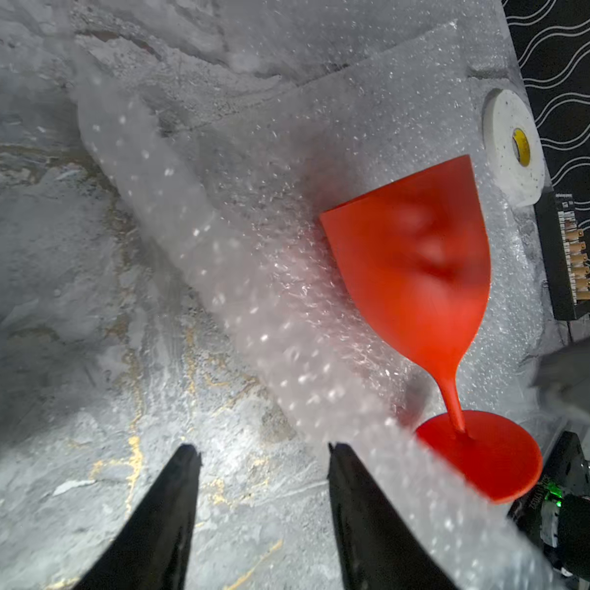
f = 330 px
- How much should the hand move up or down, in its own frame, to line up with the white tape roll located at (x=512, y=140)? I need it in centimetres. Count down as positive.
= -5.5
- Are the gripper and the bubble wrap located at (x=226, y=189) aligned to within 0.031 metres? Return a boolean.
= false
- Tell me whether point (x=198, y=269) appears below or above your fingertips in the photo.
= above
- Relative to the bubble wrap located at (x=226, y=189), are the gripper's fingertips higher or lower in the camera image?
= lower
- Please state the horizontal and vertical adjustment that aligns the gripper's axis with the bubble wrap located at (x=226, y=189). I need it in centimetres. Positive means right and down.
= [-2.3, -4.9]
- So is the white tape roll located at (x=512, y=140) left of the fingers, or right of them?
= right
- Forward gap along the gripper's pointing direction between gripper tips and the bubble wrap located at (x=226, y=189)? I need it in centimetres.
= 12.4
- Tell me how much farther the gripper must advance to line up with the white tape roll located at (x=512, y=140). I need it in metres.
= 0.340
